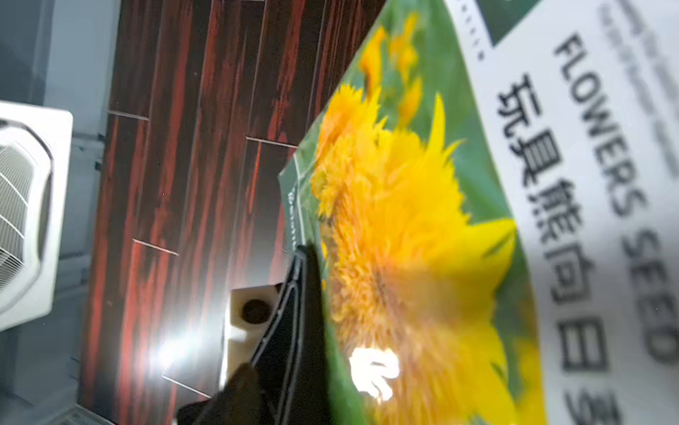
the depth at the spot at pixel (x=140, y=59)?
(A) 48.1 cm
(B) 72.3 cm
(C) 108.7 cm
B
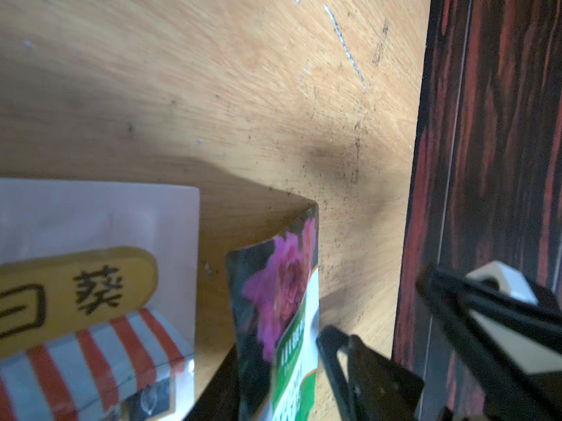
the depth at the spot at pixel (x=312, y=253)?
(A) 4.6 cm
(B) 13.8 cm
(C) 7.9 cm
B
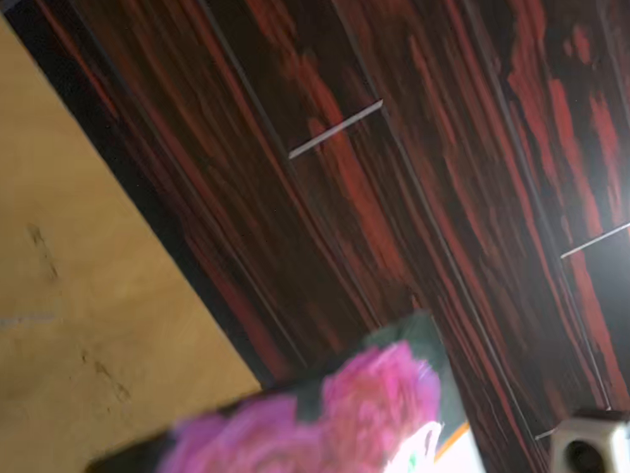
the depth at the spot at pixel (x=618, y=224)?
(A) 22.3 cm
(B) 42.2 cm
B
